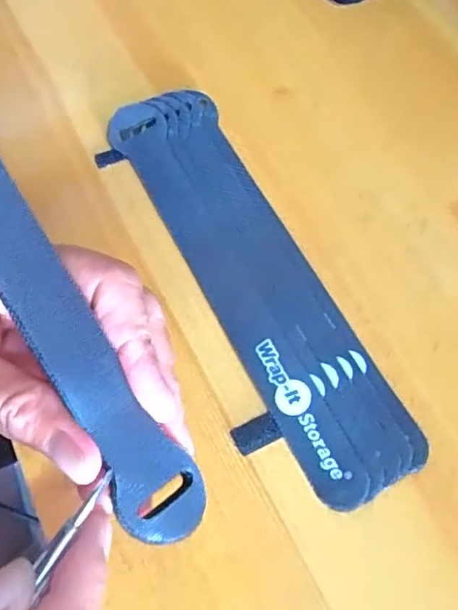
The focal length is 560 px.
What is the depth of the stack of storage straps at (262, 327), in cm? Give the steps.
Edges: (122, 106), (372, 501)
Real span ≈ 19.5 cm
Apparent span = √((372 - 122)² + (501 - 106)²) = 467 px
Distance from the camera = focal length × real span / apparent span = 560 × 19.5 / 467 = 23.4 cm
